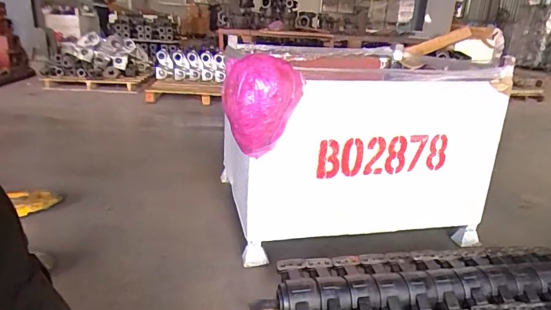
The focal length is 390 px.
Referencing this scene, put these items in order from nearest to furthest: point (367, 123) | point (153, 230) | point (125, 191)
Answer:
point (367, 123)
point (153, 230)
point (125, 191)

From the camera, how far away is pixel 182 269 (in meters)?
1.47

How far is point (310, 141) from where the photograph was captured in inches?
54.03

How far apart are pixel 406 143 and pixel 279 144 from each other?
48.8cm

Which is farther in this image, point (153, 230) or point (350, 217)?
point (153, 230)

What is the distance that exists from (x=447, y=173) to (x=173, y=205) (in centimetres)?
126.8

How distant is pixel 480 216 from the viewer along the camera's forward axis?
1.66 m

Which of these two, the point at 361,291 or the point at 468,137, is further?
the point at 468,137

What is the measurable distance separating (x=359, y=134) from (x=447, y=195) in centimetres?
50.2

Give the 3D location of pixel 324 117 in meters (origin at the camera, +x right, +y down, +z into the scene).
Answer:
(0.171, -0.133, 1.373)

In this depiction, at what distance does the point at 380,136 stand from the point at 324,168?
24.1 cm

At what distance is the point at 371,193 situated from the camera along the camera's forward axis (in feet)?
5.01

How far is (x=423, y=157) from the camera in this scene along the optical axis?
1515 mm

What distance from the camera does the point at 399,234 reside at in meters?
1.64

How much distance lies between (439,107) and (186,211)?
121.6 centimetres

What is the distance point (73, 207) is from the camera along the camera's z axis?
174.3 cm

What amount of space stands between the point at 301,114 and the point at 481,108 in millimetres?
738

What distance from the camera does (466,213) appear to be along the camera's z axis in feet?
5.37

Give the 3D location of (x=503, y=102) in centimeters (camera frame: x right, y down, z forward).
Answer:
(89.1, -20.3, 151.9)

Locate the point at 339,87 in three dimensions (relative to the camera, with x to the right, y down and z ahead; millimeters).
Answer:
(224, -236, 1355)

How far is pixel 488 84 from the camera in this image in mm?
1469

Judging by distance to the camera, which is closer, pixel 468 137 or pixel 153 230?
pixel 468 137

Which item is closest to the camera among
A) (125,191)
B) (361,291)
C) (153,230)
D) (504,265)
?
(361,291)
